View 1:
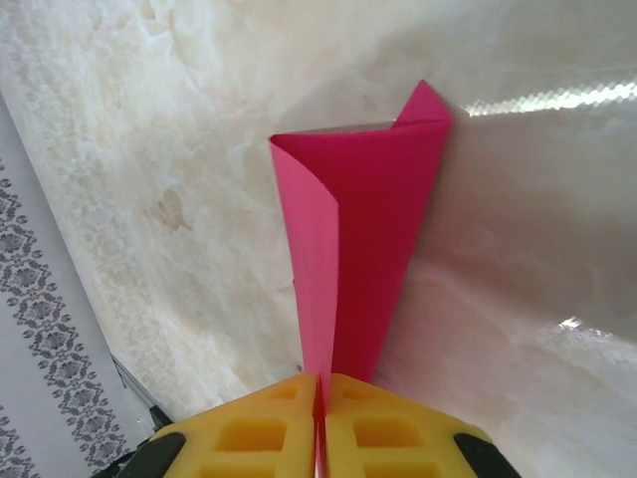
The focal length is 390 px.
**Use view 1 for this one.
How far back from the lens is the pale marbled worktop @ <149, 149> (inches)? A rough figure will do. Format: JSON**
{"answer_in": 9}

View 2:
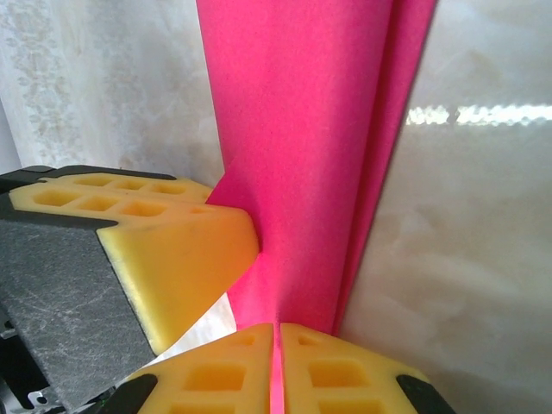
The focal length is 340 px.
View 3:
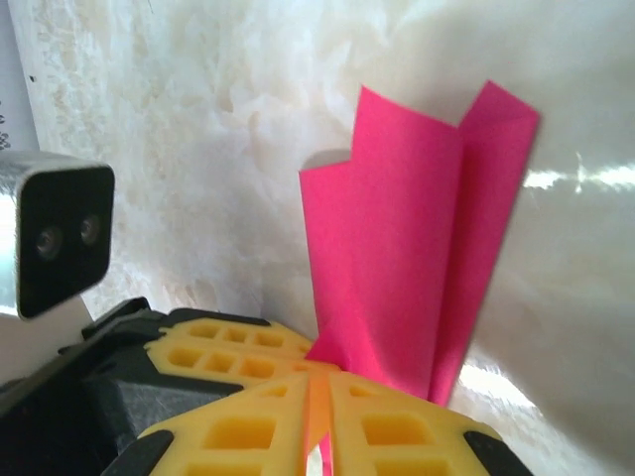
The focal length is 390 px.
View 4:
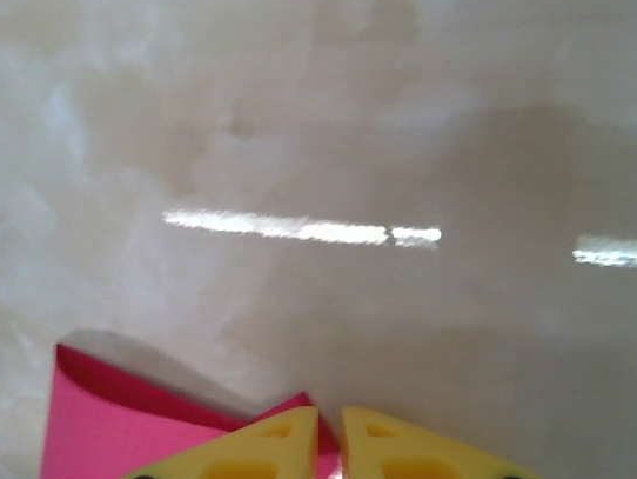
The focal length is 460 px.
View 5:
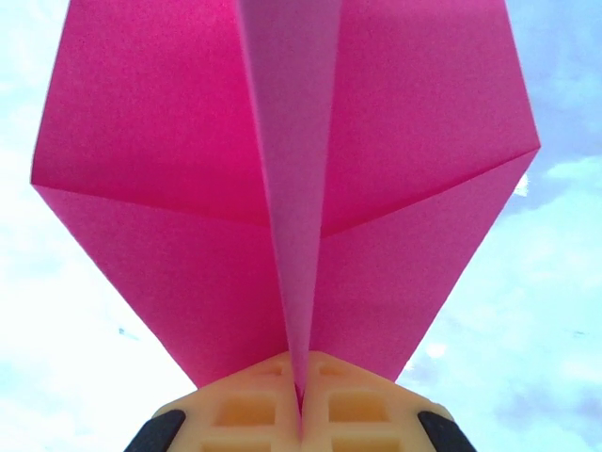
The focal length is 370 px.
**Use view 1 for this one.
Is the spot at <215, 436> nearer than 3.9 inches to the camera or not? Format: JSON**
{"answer": true}

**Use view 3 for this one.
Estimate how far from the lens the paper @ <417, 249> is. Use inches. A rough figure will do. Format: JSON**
{"answer_in": 4}

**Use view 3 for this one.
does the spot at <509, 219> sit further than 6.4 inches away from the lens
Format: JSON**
{"answer": false}

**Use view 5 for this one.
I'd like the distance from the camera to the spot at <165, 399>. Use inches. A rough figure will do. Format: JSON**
{"answer_in": 7}

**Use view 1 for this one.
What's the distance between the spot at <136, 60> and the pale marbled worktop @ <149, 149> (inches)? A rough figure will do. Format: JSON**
{"answer_in": 2}

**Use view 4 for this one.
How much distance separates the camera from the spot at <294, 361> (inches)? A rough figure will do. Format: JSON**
{"answer_in": 4}

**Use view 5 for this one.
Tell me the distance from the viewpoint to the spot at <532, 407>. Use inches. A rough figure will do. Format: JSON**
{"answer_in": 6}

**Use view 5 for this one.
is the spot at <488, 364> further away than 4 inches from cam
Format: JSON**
{"answer": true}

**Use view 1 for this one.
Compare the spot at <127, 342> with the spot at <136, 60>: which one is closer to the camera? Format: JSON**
{"answer": "spot at <136, 60>"}

